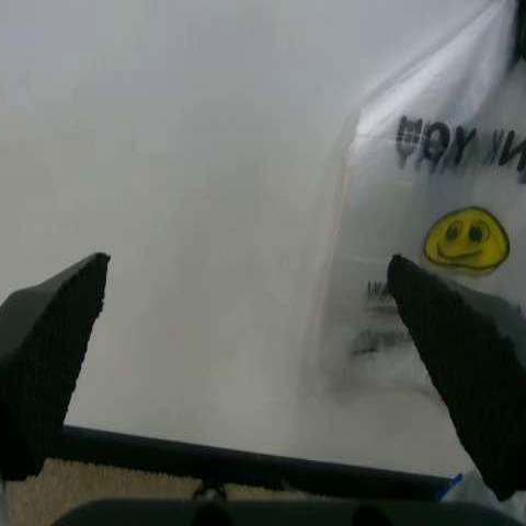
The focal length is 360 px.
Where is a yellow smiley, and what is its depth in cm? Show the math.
Pixel: (466, 240)
Edge pixels: (429, 232), (509, 245)
Size in pixels = √((509 − 429)² + (245 − 232)²) = 81 px
Actual size ≈ 9.2 cm
Distance = focal length × actual size ÷ size in pixels = 360 × 9.2 ÷ 81 = 40.9 cm
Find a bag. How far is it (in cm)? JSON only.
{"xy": [454, 170], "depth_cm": 38.8}
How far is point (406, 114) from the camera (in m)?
0.370
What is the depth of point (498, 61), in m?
0.358
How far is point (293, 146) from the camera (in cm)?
40.7
